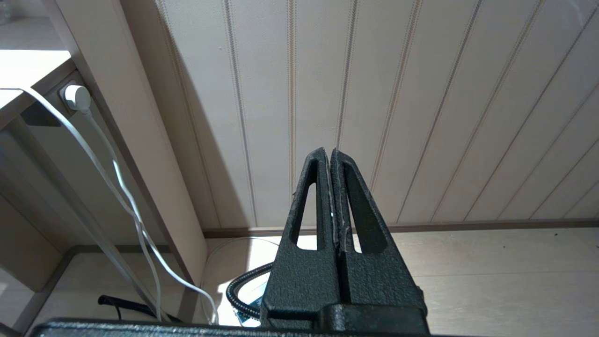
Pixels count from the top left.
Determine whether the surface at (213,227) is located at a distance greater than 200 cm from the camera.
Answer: no
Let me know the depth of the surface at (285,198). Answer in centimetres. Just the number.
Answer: 105.9
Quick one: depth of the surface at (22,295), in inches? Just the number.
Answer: 44.0
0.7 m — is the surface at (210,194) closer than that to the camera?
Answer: no
